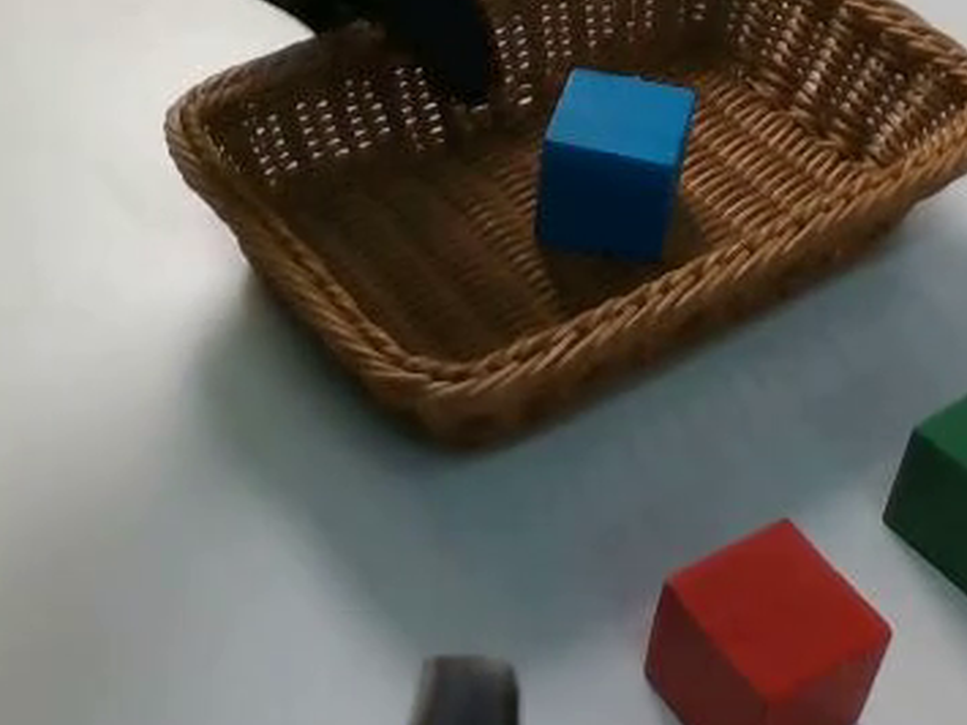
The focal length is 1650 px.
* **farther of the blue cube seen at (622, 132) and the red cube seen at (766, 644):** the blue cube
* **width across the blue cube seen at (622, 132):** 5.1 centimetres
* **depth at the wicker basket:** 67.8 centimetres
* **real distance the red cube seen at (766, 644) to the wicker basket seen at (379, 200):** 26.8 centimetres
